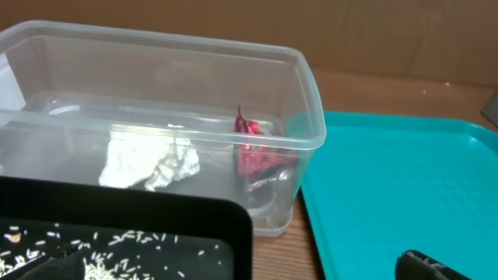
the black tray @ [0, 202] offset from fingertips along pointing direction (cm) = 15
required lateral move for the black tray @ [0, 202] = left
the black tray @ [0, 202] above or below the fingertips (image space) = above
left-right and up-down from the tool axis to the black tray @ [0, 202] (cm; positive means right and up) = (-20, -9)
